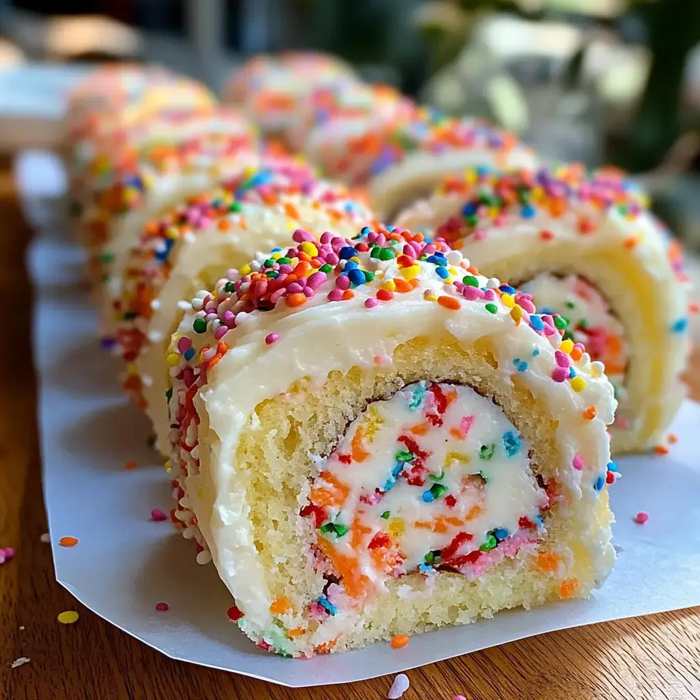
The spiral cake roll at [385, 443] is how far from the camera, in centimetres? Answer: Somewhere near 20.5 centimetres.
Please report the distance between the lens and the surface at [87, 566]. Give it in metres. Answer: The depth is 0.222 metres.
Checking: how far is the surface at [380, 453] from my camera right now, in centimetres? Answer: Estimated at 20.5 centimetres.
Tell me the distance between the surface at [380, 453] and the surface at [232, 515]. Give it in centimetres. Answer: Straight line: 2.4 centimetres.
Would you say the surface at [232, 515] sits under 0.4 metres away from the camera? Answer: yep
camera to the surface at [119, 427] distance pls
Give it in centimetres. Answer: It's roughly 27.8 centimetres from the lens.
